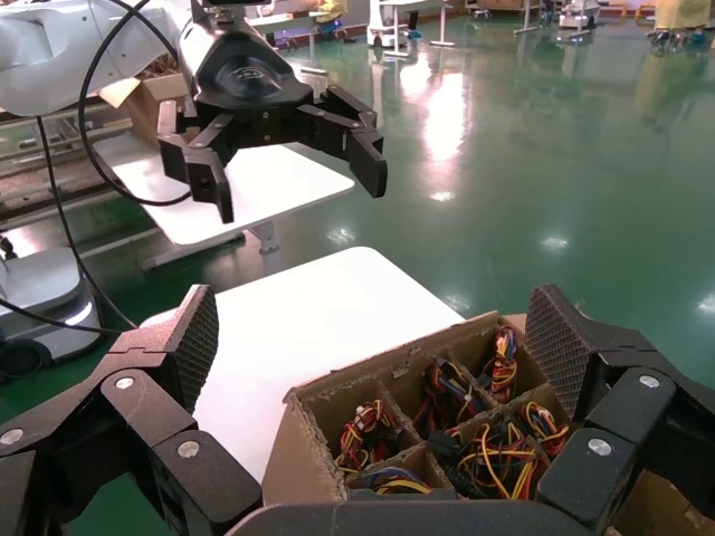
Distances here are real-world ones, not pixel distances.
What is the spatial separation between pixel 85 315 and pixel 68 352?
11.79 inches

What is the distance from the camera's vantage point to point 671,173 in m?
2.924

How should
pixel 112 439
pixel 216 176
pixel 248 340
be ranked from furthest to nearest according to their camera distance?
pixel 248 340, pixel 216 176, pixel 112 439

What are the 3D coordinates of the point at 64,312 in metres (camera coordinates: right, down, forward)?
(-1.094, 0.165, 1.762)

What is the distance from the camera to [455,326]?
1.762ft

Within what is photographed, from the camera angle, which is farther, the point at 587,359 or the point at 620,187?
the point at 620,187

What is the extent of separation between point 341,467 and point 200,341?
1.071 feet

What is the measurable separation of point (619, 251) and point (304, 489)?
2.266 meters

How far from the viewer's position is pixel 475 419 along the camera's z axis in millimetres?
446

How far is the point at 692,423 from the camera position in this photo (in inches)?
3.79

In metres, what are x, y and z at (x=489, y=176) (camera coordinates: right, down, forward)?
(0.810, -0.559, 3.033)

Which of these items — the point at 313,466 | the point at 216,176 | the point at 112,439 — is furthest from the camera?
the point at 313,466

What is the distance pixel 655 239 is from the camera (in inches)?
92.93

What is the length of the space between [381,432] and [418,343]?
10.8 cm

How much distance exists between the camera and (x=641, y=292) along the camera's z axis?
2053 millimetres

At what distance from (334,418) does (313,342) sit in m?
0.461

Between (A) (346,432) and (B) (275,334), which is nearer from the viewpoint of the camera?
(A) (346,432)

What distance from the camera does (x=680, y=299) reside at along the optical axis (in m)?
1.995

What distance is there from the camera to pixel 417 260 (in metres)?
2.331

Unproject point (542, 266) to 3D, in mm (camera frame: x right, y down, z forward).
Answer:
(836, -7, 2240)

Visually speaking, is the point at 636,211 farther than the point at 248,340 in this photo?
Yes

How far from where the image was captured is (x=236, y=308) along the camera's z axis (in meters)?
1.053

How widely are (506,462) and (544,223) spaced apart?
7.633 ft
